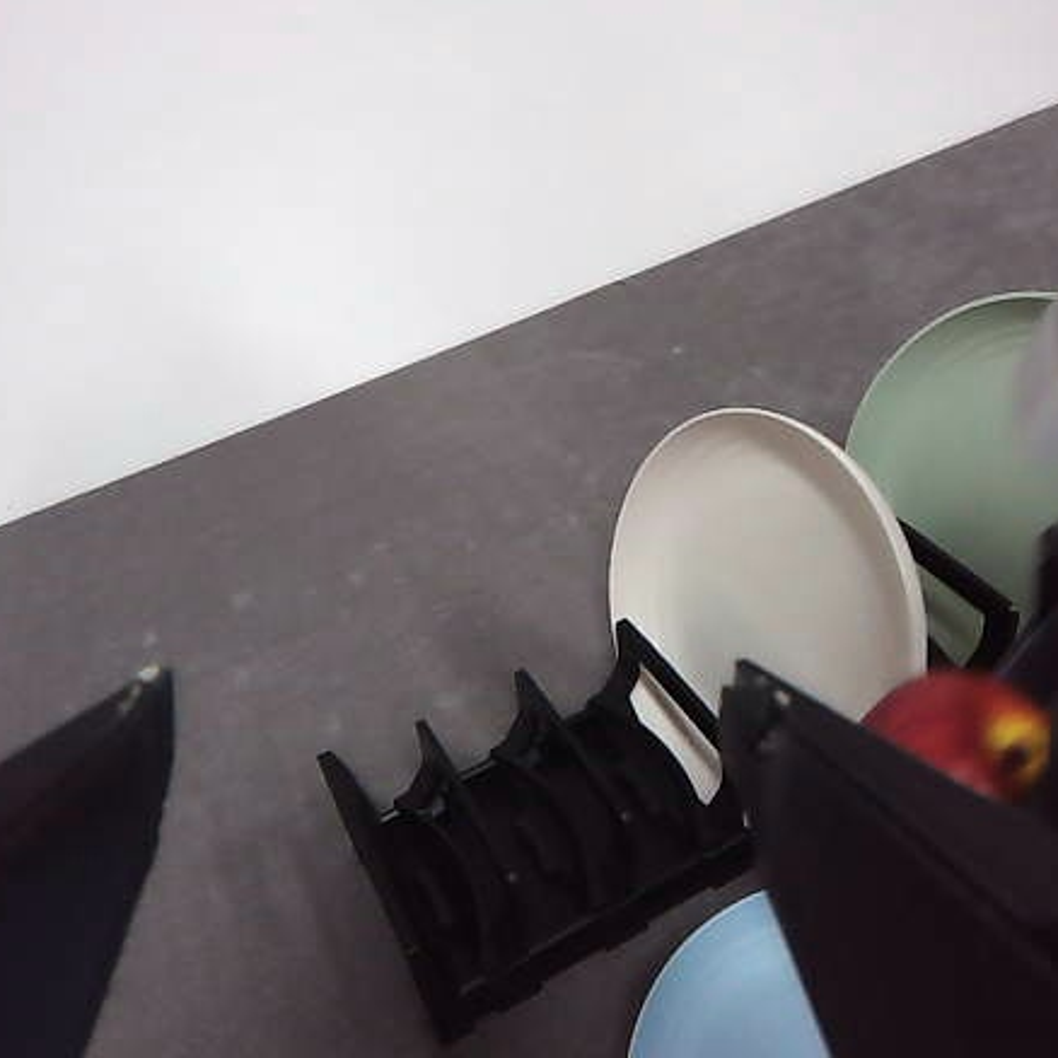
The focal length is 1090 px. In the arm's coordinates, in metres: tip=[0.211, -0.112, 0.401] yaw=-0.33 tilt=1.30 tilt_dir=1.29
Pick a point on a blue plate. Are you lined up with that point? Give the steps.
Blue plate: at (725, 998)
Going straight down, the gripper lands: below the image
Gap right in the image ≈ 0.051 m
Gap up in the image ≈ 0.161 m
Image right, in the arm's axes = (cos(yaw), sin(yaw)) = (cos(-0.33), sin(-0.33)) = (0.946, -0.324)
Image up, in the arm's axes = (-sin(yaw), cos(yaw)) = (0.324, 0.946)
Move = gap right × image right + gap up × image up = 0.051 × (0.946, -0.324) + 0.161 × (0.324, 0.946) = (0.100, 0.136) m
Goal = tip + move = (0.211, -0.112) + (0.100, 0.136) = (0.311, 0.024) m
Length of the move = √(0.100² + 0.136²) = 0.169 m
Lined up (within 0.02 m)? 0.169 ≥ 0.02, so no
